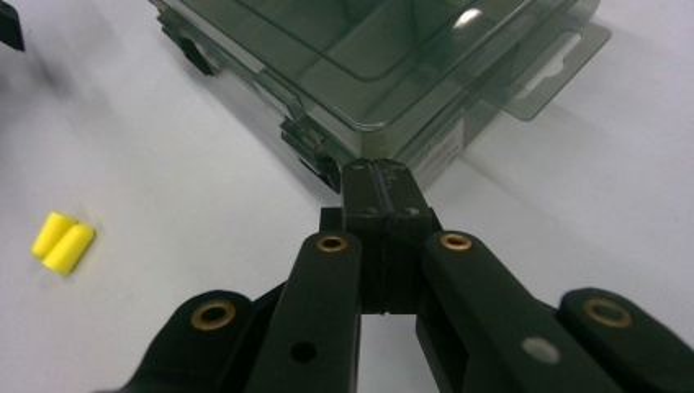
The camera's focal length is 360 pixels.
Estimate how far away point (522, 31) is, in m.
0.11
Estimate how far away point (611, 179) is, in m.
0.13
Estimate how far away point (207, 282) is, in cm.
15.5
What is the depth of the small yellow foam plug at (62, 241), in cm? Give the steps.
True size ≈ 2.7 cm
Endpoints: (49, 268), (74, 220)
Size in the image = √((74 − 49)² + (268 − 220)²) = 54 px
Distance from the camera = focal length × true size / size in the image = 360 × 2.7 / 54 = 18.0 cm
